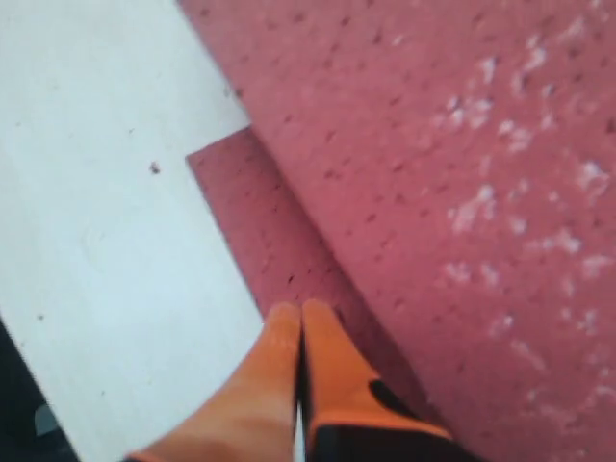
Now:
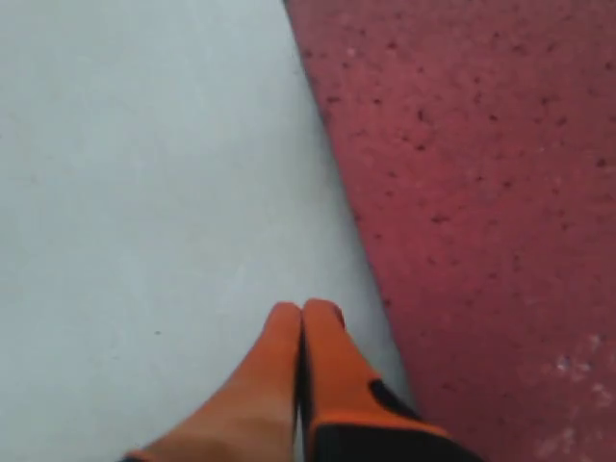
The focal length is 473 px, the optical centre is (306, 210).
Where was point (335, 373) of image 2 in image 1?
on the gripper
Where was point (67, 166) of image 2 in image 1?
out of view
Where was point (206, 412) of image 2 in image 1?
on the gripper
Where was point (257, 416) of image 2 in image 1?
on the gripper
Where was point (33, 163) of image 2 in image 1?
out of view
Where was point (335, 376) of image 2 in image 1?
on the gripper
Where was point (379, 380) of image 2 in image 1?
on the gripper
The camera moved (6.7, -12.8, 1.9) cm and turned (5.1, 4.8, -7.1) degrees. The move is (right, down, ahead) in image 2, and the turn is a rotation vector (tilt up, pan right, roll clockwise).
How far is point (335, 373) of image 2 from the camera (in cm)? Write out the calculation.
Same point in image 1: it moves with the camera, so can't triangulate
Depth by eye ~ 8.3 cm
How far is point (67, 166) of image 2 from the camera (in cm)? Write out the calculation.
Same point in image 1: out of view, so can't triangulate
Depth by eye ~ 15.1 cm
